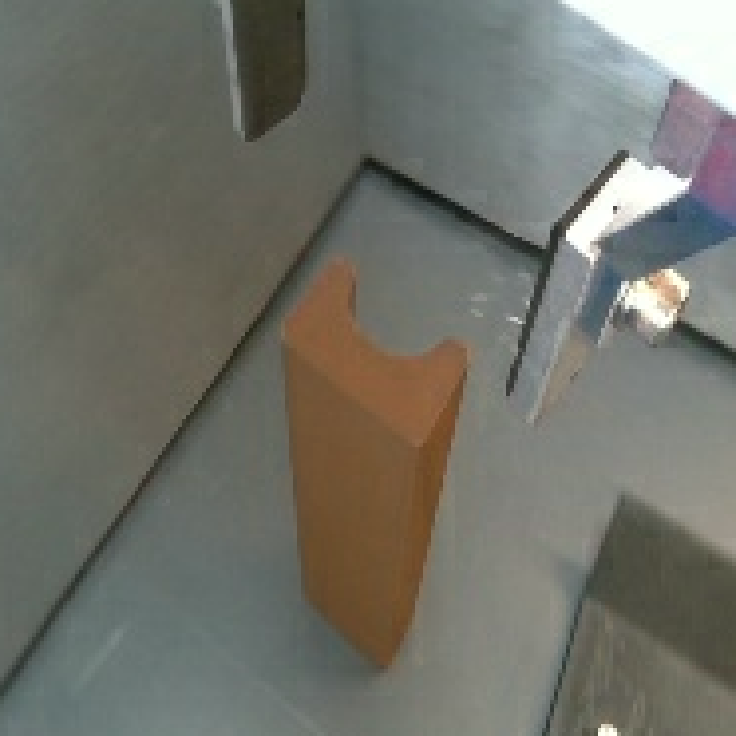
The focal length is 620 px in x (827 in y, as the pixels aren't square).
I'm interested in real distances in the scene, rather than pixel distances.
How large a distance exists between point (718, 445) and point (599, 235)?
29.0cm

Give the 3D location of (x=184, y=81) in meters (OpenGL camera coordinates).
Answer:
(-0.100, 0.117, -0.331)

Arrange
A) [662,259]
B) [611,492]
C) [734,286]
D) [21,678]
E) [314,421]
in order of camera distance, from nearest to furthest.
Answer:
1. [662,259]
2. [314,421]
3. [21,678]
4. [611,492]
5. [734,286]

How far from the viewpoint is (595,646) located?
0.284 metres

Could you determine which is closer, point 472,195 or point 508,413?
point 508,413

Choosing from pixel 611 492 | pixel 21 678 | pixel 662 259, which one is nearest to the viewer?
pixel 662 259

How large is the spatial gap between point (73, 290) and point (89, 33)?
97 millimetres

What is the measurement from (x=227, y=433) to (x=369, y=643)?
0.117m

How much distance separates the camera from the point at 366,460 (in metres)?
0.181

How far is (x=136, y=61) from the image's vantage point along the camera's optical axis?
0.313 metres

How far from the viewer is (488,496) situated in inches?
12.69

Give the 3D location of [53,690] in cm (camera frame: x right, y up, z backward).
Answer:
(-13.9, -10.7, -27.0)

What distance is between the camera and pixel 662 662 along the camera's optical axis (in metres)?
0.282

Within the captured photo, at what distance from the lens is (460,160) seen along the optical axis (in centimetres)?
40.2

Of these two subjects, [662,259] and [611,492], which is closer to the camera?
[662,259]

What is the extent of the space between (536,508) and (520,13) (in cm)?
22.9

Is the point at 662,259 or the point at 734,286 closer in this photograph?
the point at 662,259

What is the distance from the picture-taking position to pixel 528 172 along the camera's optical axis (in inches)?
15.31

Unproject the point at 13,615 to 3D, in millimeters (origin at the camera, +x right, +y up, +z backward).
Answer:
(-155, -81, -266)

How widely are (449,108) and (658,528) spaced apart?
0.231 meters

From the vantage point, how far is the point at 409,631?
29.0 centimetres

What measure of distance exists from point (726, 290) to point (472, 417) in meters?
0.158

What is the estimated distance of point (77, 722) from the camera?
0.868 ft
